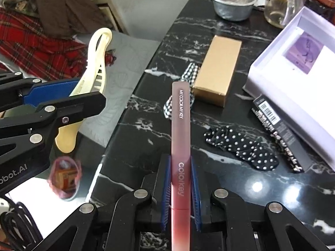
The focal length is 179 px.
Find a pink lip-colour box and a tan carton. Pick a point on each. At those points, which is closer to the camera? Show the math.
Pink lip-colour box: pixel (181, 160), depth: about 11.3 cm
Tan carton: pixel (218, 71), depth: about 23.0 cm
Comparison: 11.3 < 23.0
Closer to the camera: pink lip-colour box
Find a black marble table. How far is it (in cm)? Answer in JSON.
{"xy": [271, 190], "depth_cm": 19.3}
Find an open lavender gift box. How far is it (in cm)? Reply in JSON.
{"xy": [314, 93], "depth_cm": 22.8}
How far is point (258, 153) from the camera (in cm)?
21.5
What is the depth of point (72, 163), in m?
0.786
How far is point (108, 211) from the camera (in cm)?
6.7
